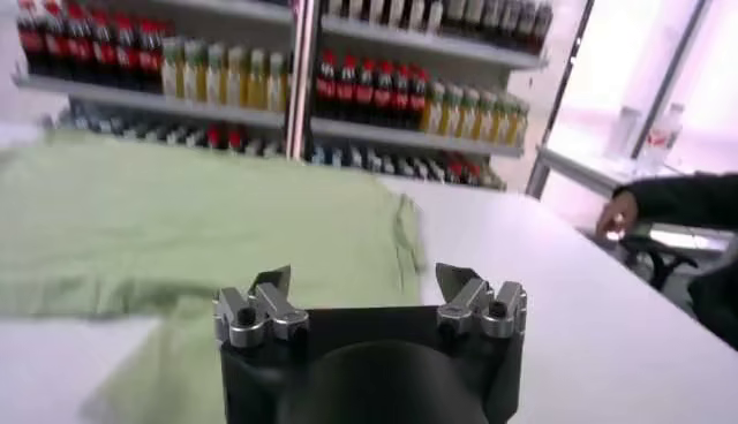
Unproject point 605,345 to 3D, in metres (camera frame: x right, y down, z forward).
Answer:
(0.211, 0.117, 0.345)

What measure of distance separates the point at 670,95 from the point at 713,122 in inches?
13.83

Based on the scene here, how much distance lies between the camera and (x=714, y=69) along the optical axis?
214.4 centimetres

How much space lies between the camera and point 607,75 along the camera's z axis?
7.122ft

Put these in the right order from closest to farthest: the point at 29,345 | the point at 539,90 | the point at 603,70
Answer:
the point at 29,345 < the point at 539,90 < the point at 603,70

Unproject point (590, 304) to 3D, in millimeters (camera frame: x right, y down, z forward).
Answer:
(228, 92, 397)

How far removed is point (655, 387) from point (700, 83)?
104.34 inches

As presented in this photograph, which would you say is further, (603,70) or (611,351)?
(603,70)

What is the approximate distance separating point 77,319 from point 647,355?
0.469 metres

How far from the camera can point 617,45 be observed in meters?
2.093

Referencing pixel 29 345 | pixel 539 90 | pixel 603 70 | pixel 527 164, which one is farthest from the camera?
pixel 603 70

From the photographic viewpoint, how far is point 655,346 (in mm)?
357

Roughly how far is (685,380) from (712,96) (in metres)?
2.681

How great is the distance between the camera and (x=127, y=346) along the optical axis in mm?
260

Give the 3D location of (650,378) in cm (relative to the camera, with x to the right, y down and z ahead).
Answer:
(23.3, 13.6, 31.7)

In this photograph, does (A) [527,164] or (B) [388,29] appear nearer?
(B) [388,29]

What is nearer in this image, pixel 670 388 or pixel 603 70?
pixel 670 388

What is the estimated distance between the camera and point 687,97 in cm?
221.5

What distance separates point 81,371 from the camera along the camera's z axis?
0.237 metres

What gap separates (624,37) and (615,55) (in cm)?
9.6

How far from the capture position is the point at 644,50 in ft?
6.968

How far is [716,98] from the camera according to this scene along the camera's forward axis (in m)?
2.217

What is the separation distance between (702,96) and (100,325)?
2973mm
